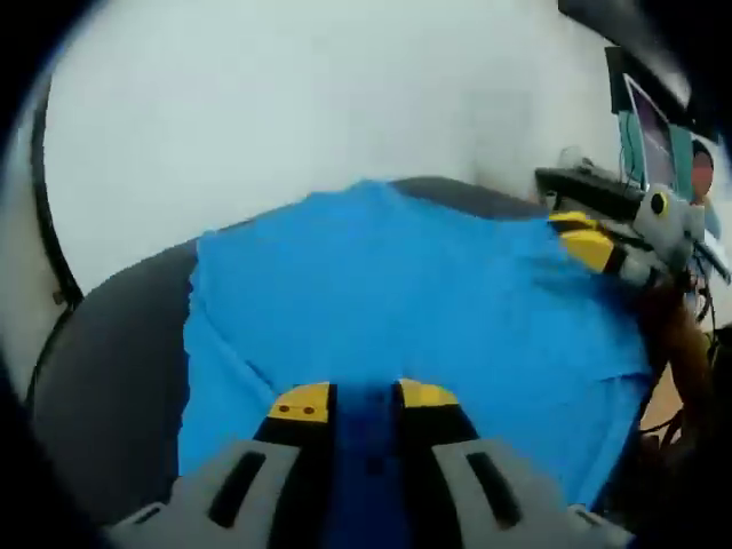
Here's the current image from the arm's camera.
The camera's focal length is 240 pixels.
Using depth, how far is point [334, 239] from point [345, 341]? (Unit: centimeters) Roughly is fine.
18
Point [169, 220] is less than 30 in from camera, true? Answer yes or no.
yes
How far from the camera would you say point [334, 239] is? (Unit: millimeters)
325
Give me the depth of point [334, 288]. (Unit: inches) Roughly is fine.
9
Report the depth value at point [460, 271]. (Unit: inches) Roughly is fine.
9
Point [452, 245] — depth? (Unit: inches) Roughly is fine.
11
